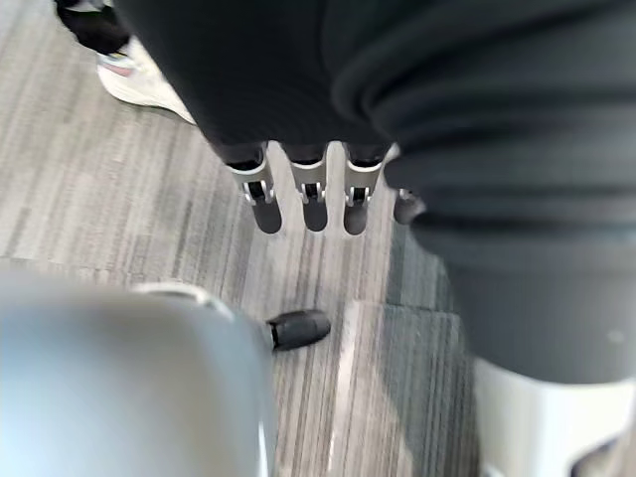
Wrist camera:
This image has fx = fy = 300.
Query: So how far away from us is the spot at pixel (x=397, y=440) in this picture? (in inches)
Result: 21.2 inches
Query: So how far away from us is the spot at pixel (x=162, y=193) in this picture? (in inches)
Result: 22.9 inches
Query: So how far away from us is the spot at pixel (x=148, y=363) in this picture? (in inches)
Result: 4.7 inches
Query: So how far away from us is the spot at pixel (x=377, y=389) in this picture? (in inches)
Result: 21.8 inches
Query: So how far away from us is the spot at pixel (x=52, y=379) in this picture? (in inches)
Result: 3.8 inches
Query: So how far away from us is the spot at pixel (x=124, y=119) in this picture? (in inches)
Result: 23.7 inches
